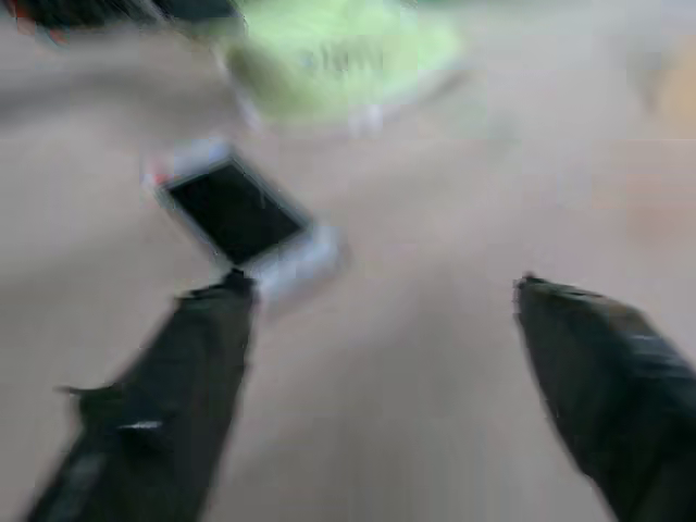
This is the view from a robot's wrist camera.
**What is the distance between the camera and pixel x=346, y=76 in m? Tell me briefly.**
About 0.280 m.

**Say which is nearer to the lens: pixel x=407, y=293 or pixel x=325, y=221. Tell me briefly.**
Should be pixel x=407, y=293.

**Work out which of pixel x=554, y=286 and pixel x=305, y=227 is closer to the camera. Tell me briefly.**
Pretty sure it's pixel x=554, y=286.

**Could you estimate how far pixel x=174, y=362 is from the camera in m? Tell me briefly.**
Approximately 0.064 m.

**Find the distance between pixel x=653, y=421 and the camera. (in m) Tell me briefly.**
Maybe 0.058 m.

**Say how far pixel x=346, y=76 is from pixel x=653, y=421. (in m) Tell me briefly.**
Roughly 0.267 m in a straight line.

